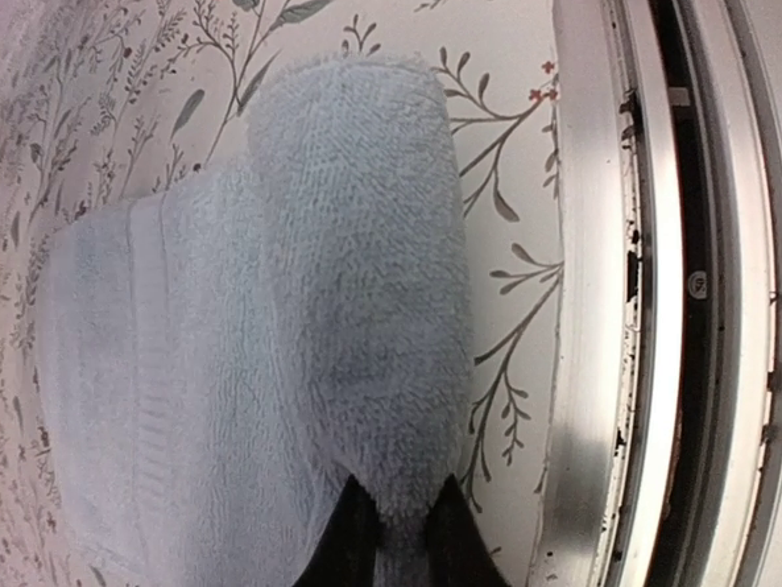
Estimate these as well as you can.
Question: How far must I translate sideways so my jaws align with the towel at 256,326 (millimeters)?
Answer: left 51 mm

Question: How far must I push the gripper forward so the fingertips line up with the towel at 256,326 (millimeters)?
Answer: roughly 63 mm

